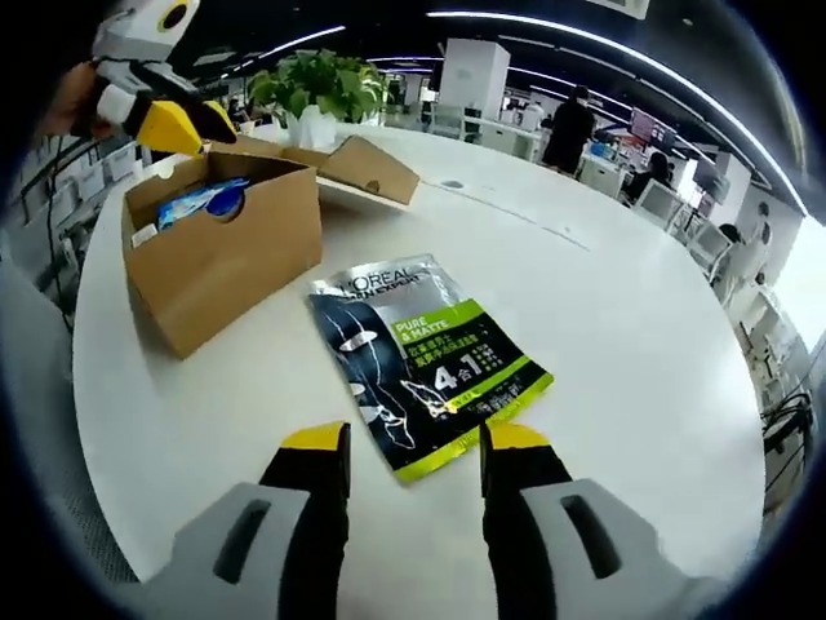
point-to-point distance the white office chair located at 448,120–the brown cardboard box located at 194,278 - 343.6 cm
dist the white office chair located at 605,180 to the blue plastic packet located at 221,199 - 309.1 cm
